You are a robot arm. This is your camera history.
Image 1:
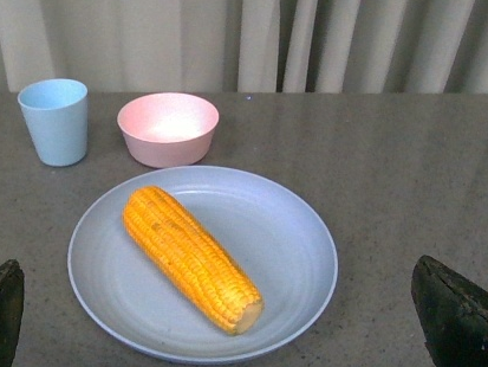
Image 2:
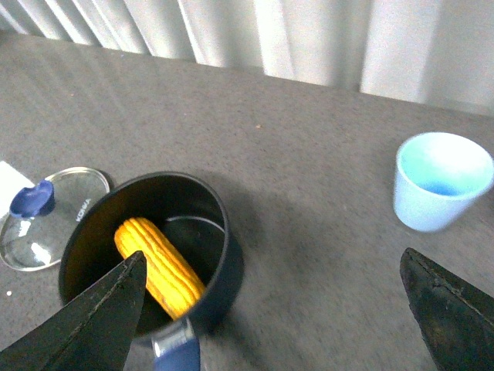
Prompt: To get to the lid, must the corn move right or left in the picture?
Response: Left.

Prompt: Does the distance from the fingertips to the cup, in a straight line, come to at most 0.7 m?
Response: Yep.

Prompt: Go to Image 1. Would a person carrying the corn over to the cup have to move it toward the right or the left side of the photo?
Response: Left.

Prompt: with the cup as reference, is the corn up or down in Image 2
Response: Down.

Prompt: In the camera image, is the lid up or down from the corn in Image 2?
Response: Up.

